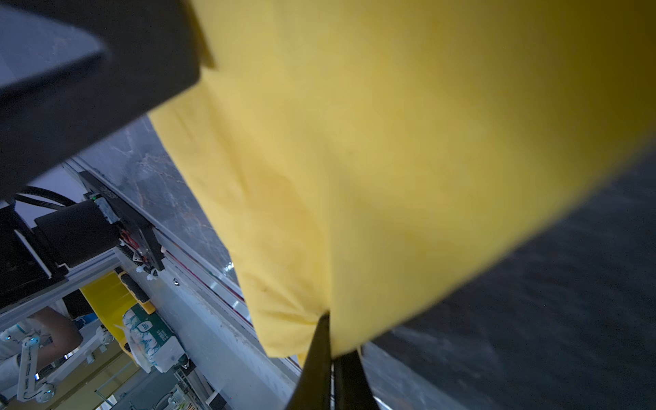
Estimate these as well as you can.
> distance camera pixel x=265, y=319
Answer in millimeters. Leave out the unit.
123
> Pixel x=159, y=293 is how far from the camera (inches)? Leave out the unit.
15.9
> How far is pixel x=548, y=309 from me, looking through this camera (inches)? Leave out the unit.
2.0
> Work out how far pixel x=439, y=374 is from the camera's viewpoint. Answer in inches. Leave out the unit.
3.1
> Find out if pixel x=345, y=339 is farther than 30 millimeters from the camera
yes
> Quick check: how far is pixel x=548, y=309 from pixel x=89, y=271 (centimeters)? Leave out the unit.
78.0
